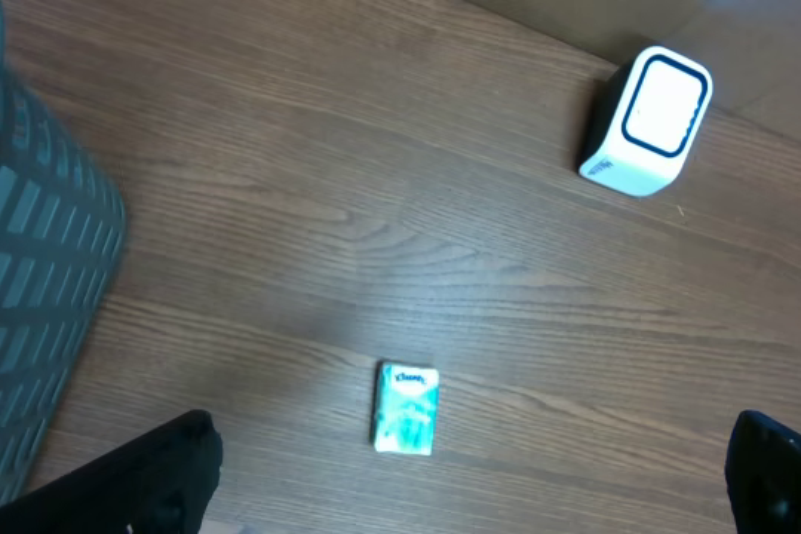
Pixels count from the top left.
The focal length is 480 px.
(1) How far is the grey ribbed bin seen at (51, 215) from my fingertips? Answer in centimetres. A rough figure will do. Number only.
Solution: 27
